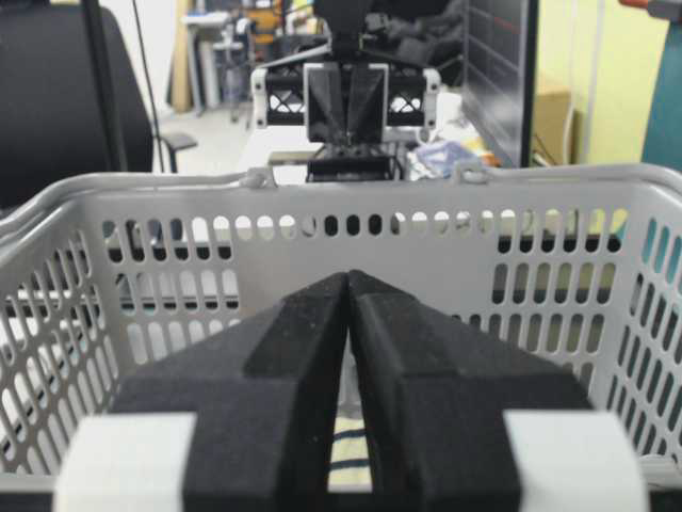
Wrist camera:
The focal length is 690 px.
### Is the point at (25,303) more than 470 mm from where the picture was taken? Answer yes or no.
no

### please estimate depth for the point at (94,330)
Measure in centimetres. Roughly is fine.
41 cm

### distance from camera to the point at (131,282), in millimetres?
439 mm

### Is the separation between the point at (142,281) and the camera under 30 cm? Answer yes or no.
no

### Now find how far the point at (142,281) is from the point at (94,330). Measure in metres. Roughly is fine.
0.04 m

